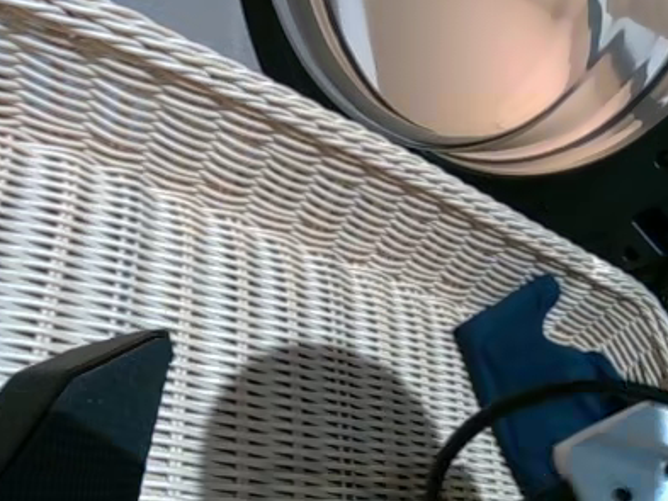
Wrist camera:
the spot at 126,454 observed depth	94 millimetres
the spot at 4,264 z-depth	245 millimetres
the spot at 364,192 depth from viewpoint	328 millimetres
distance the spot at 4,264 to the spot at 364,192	159 millimetres
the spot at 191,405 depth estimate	260 millimetres
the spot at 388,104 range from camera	448 millimetres
